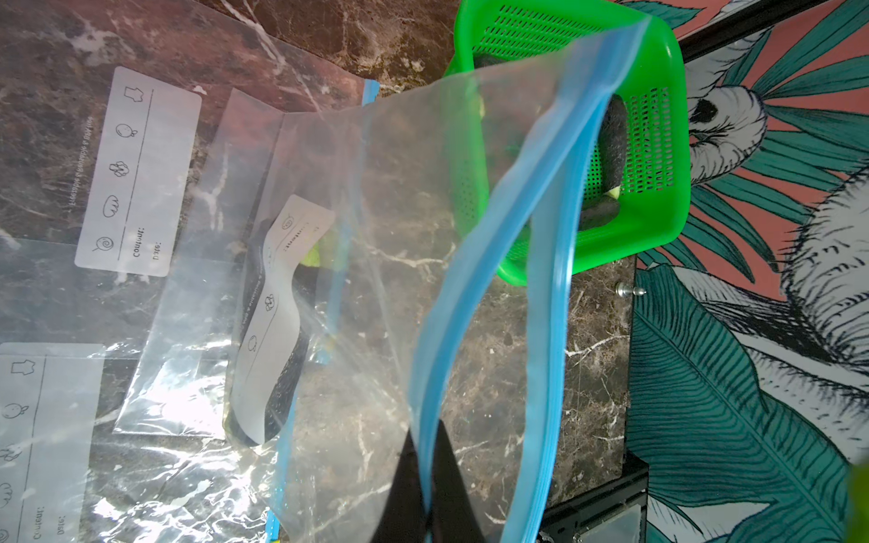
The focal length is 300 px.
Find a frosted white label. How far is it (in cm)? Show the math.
Location: (152, 111)
Edges: (120, 271), (160, 81)
Apparent span = sqrt((160 - 120)^2 + (271 - 81)^2) = 194 px
Physical span ≈ 13.9 cm
Distance from the camera = focal length * physical span / apparent span = 300 * 13.9 / 194 = 21.5 cm
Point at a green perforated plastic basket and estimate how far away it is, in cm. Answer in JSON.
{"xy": [520, 29], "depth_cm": 31.6}
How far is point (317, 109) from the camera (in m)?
0.287
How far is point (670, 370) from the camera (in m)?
0.556
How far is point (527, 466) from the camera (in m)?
0.104
